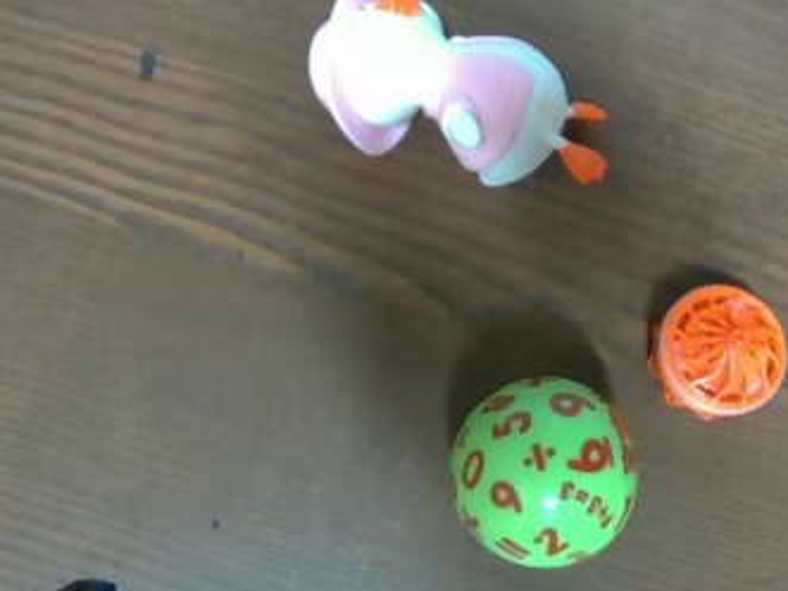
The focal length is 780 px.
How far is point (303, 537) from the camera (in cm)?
29.5
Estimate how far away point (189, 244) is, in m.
0.315
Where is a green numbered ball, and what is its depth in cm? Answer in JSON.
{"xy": [541, 465], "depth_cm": 24.5}
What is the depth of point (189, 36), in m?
0.335
